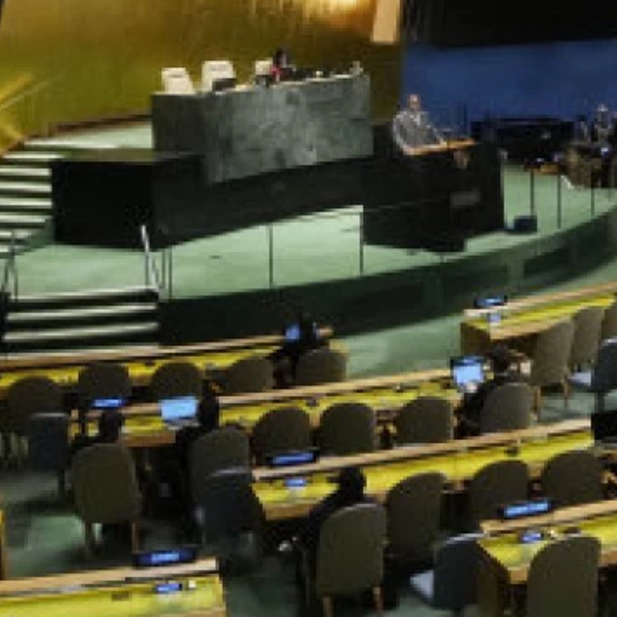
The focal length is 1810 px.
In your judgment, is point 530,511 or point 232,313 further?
point 232,313

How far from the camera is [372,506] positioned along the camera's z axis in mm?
9566

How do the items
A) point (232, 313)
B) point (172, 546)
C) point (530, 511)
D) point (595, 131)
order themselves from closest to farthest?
point (530, 511) < point (172, 546) < point (232, 313) < point (595, 131)

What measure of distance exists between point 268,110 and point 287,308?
3264mm

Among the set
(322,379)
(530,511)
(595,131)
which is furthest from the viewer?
(595,131)

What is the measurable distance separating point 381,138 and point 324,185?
125 cm

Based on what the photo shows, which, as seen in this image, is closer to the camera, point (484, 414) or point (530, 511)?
point (530, 511)

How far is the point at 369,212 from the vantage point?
18218 mm

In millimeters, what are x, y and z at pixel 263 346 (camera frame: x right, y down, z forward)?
(-354, 299, 14288)

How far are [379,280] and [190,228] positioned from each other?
7.44 ft

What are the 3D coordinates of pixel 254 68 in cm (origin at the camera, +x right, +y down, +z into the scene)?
(-64, -284, 2132)

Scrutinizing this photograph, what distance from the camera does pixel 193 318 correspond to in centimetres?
1639

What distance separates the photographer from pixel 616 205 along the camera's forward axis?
21146 mm

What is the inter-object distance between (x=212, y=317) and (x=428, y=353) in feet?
6.50

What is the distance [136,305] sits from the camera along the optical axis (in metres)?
16.6

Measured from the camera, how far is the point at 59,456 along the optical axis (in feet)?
39.3

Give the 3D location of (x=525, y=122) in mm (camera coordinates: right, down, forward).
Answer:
(3233, -2767, 26677)

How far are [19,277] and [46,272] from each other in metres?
0.28

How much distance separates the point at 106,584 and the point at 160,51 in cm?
1423

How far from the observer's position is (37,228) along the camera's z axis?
1911 cm

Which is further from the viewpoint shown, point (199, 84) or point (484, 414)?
point (199, 84)

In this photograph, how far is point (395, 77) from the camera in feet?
82.5

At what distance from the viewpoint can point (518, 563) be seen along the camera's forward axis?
899cm
